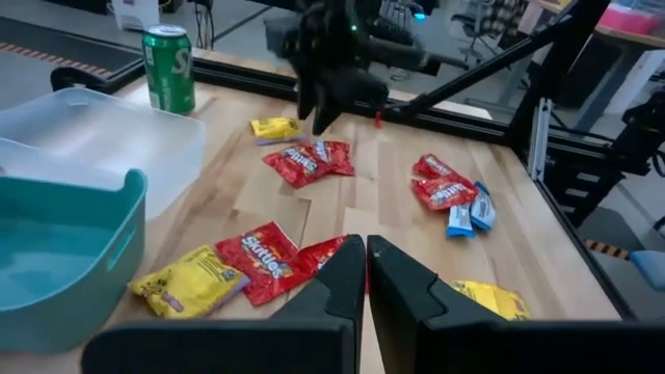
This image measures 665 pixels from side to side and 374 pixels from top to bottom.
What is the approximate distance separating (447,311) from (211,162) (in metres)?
0.44

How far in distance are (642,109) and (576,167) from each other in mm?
150

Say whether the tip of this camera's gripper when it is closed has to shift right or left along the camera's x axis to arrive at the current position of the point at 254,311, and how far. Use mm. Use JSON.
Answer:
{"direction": "left", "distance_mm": 82}

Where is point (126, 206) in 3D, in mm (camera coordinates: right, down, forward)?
(-195, 15, 312)

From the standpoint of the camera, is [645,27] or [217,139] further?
[645,27]

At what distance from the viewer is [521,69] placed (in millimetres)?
3068

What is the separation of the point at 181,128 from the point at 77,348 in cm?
25.3

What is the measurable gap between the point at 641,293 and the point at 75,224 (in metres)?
2.29

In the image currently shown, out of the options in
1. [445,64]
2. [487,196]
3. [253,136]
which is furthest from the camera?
[445,64]

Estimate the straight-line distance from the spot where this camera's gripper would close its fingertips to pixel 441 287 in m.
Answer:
0.04

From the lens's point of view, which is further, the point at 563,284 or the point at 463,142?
the point at 463,142

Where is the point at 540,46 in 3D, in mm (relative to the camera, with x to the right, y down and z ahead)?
(339, -237, 550)

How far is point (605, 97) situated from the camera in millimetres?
2014

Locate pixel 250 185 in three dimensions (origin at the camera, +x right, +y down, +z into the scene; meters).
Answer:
(-0.108, -0.006, 0.430)

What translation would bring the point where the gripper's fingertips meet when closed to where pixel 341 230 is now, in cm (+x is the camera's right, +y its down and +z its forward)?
(-0.3, 2.8, 28.8)

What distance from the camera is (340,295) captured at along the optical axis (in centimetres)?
6.6

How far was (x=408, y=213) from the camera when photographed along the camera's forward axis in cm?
44.4

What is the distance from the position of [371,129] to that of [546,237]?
326 mm

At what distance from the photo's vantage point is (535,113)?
24.13 inches

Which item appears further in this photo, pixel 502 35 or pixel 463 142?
pixel 502 35

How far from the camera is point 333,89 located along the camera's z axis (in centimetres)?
36.3

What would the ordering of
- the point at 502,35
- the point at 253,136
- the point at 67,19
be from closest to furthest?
the point at 253,136 → the point at 67,19 → the point at 502,35

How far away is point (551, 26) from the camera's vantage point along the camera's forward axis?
0.53m

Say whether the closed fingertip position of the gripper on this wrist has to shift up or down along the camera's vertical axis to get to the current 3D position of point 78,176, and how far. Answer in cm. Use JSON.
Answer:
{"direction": "up", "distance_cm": 3.2}

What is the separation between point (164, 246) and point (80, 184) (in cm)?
9.6

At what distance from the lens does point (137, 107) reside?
0.41 meters

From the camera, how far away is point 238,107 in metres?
0.59
